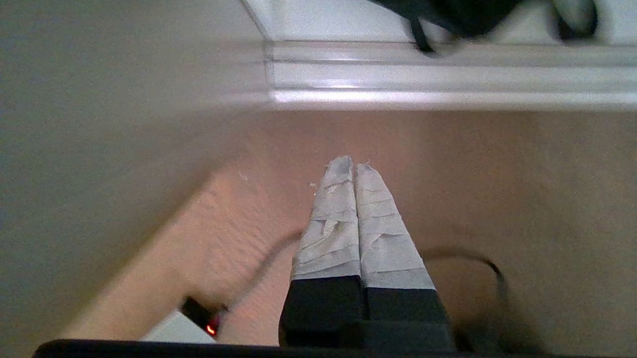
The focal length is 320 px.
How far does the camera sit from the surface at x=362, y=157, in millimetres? 612 millimetres.
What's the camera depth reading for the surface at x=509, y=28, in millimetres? 523 millimetres.
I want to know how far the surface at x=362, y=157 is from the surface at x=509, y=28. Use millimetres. 321 millimetres.
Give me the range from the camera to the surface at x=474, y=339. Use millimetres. 699 millimetres.
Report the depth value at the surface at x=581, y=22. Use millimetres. 526 millimetres.
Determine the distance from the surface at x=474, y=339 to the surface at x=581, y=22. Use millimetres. 635 millimetres.
